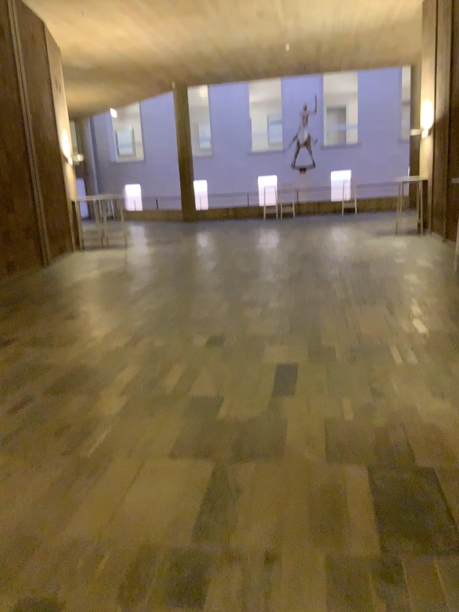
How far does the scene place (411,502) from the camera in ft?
6.78

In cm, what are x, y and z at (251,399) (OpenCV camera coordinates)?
(14, 62, 316)

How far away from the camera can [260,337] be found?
14.3 ft

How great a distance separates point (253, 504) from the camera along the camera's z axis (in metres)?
2.12

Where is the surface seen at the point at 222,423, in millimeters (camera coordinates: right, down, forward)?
(-35, 698, 2865)

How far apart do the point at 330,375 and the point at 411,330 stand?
1228 mm

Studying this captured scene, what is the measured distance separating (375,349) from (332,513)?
6.74 ft

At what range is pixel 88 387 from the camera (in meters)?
3.50

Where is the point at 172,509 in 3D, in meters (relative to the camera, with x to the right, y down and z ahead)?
(-0.23, 0.87, 2.12)

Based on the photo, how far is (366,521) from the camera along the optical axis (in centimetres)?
198

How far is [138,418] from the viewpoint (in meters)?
2.99

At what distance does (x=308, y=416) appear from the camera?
288 centimetres

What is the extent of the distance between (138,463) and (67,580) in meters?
0.75

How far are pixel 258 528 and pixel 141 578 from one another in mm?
474

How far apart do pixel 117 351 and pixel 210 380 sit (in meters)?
1.08

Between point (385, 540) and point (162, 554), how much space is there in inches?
32.2

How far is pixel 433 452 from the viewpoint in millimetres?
2453

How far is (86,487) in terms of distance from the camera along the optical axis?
232 cm
